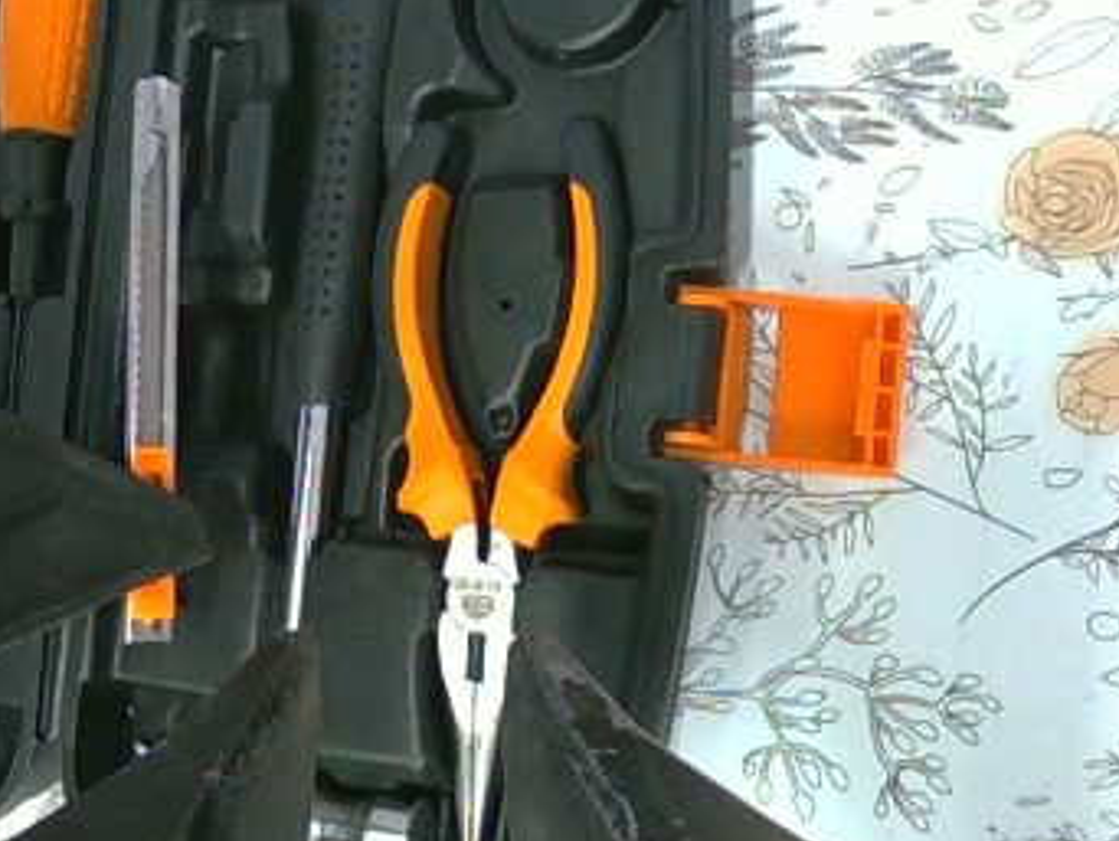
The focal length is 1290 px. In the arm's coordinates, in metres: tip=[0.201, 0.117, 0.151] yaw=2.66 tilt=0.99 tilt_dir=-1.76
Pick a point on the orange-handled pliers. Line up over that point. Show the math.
Orange-handled pliers: pixel (443, 489)
Spot straight below the gripper: (648, 628)
Gap right in the image ≈ -0.046 m
Gap up in the image ≈ 0.030 m
Image right, in the arm's axes = (cos(yaw), sin(yaw)) = (cos(2.66), sin(2.66)) = (-0.886, 0.463)
Image up, in the arm's axes = (-sin(yaw), cos(yaw)) = (-0.463, -0.886)
Move = gap right · image right + gap up · image up = -0.046 · (-0.886, 0.463) + 0.030 · (-0.463, -0.886) = (0.027, -0.048) m
Goal = tip + move = (0.201, 0.117) + (0.027, -0.048) = (0.228, 0.069) m
Length of the move = √(0.027² + (-0.048)²) = 0.055 m
Lined up to begin with (within 0.02 m)? 0.055 ≥ 0.02, so no
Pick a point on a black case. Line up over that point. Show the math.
Black case: pixel (587, 11)
Spot straight below the gripper: (648, 628)
Gap right in the image ≈ -0.015 m
Gap up in the image ≈ 0.134 m
Image right, in the arm's axes = (cos(yaw), sin(yaw)) = (cos(2.66), sin(2.66)) = (-0.886, 0.463)
Image up, in the arm's axes = (-sin(yaw), cos(yaw)) = (-0.463, -0.886)
Move = gap right · image right + gap up · image up = -0.015 · (-0.886, 0.463) + 0.134 · (-0.463, -0.886) = (-0.049, -0.126) m
Goal = tip + move = (0.201, 0.117) + (-0.049, -0.126) = (0.152, -0.009) m
Length of the move = √((-0.049)² + (-0.126)²) = 0.135 m
Lined up to begin with (within 0.02 m)? 0.135 ≥ 0.02, so no
